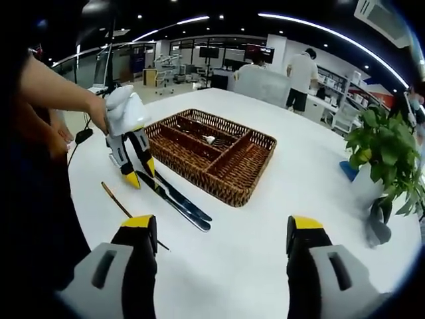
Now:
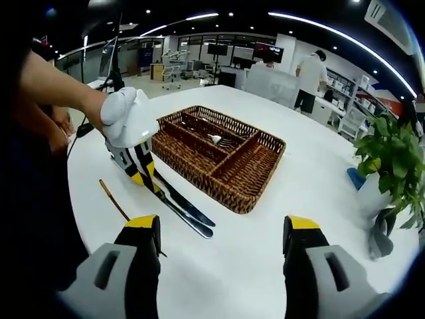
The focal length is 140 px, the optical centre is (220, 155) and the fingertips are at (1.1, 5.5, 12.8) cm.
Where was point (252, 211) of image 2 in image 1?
[246, 204]
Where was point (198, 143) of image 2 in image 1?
[194, 144]
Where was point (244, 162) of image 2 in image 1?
[237, 160]
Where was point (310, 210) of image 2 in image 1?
[306, 202]
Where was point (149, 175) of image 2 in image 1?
[150, 173]
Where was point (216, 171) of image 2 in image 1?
[211, 168]
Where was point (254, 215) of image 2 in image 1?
[249, 208]
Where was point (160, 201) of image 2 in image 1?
[161, 198]
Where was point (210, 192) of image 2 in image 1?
[207, 188]
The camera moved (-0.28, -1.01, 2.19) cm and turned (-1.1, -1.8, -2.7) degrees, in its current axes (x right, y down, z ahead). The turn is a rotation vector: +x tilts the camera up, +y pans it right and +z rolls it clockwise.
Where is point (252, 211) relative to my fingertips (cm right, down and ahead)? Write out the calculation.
Match in image 1: (246, 204)
Lens distortion: small
With the camera's turn undone = (246, 204) rotated by (1.1, 1.8, 2.7) degrees = (248, 203)
Parallax in y = 203 - 211 = -8 px, too small to triangulate
Estimated depth: about 26.0 cm
Right of the camera: about 6.3 cm
Down from the camera: about 11.3 cm
From the fingertips = (right, down, depth) - fingertips = (6.3, 11.3, 26.0) - (1.1, 5.5, 12.8) = (5.2, 5.8, 13.2) cm
Would closing now pinch that exact spot? no
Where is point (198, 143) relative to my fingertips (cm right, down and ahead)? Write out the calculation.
Match in image 1: (194, 144)
Lens distortion: small
With the camera's turn undone = (194, 144) rotated by (1.1, 1.8, 2.7) degrees = (199, 140)
Parallax in y = 140 - 143 = -3 px, too small to triangulate
Estimated depth: about 35.2 cm
Right of the camera: about -5.4 cm
Down from the camera: about -2.8 cm
From the fingertips = (right, down, depth) - fingertips = (-5.4, -2.8, 35.2) - (1.1, 5.5, 12.8) = (-6.5, -8.3, 22.4) cm
Would closing now pinch that exact spot? no
